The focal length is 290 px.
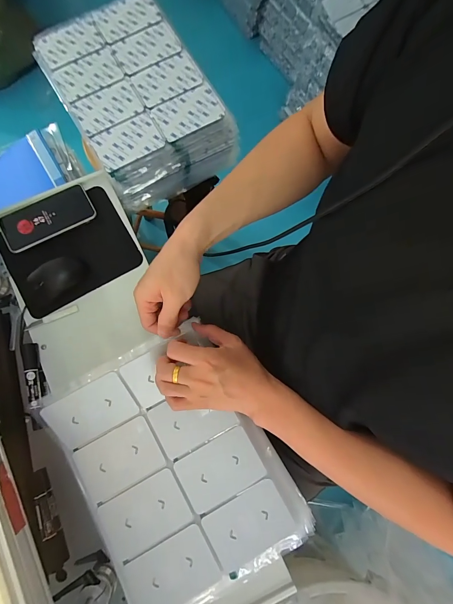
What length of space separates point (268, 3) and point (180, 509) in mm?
1868

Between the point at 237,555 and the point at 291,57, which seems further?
the point at 291,57

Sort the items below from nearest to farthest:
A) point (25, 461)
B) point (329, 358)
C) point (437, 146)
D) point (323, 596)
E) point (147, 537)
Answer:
point (437, 146) → point (329, 358) → point (147, 537) → point (25, 461) → point (323, 596)

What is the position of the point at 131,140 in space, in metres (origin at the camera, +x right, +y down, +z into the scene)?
(-0.174, -0.281, 0.530)

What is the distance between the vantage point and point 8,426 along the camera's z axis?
0.396 meters

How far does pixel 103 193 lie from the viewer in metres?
0.550

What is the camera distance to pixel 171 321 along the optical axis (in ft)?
1.220

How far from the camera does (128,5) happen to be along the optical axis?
61.2 cm

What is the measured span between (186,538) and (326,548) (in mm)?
616

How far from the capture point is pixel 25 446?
40.6cm

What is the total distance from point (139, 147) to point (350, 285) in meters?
0.444

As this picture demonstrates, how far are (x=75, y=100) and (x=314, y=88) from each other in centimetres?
98.3

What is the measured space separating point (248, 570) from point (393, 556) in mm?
427

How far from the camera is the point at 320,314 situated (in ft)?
1.112

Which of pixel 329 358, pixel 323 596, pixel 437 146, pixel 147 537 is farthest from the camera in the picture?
pixel 323 596

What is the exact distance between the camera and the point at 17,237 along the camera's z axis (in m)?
0.482

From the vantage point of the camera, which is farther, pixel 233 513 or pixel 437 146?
pixel 233 513

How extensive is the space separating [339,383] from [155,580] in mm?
363

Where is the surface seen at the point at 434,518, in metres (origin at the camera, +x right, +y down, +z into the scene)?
(0.209, 0.224, 0.299)

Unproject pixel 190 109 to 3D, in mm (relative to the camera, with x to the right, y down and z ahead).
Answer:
(-71, -340, 555)

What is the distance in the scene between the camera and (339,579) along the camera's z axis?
59.4 cm

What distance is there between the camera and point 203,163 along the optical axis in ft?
1.977

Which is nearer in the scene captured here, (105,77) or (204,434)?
(204,434)
